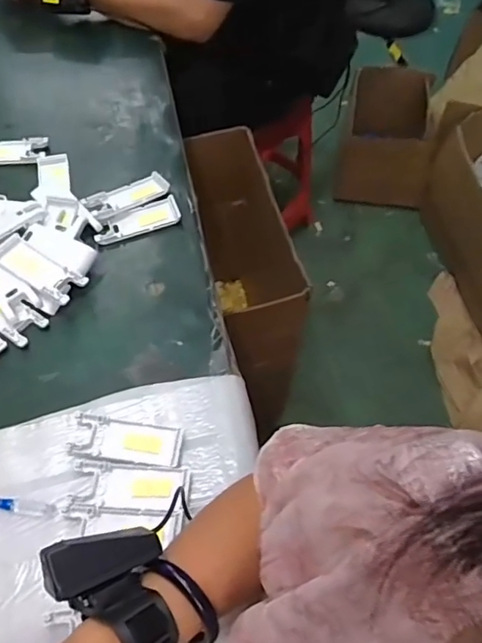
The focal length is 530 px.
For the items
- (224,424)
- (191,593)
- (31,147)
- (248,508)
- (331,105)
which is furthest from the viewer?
(331,105)

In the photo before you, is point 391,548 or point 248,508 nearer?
point 391,548

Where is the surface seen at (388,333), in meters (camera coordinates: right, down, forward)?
(0.409, 0.035, 1.457)

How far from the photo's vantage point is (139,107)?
747 mm

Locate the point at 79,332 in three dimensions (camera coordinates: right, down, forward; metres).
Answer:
(-0.174, 0.012, 0.568)

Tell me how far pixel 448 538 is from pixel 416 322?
130.4 cm

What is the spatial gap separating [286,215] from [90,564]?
1197mm

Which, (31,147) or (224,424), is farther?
(31,147)

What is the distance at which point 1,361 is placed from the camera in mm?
545

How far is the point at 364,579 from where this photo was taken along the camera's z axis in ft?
0.73

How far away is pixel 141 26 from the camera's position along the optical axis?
0.86m

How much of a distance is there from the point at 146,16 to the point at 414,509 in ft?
2.83

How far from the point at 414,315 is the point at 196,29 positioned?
3.049 feet

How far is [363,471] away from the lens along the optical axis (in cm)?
23.5

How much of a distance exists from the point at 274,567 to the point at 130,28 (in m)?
0.85

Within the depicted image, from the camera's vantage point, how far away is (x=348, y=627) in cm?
24.3

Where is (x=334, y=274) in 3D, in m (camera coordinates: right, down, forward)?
(0.264, -0.132, 1.477)

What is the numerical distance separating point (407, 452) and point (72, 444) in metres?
0.35

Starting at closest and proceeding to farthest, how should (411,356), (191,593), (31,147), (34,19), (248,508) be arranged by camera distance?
(191,593), (248,508), (31,147), (34,19), (411,356)

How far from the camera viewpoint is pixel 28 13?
2.840ft

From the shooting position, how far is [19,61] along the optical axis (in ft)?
2.66

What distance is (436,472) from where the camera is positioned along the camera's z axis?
21.0 centimetres
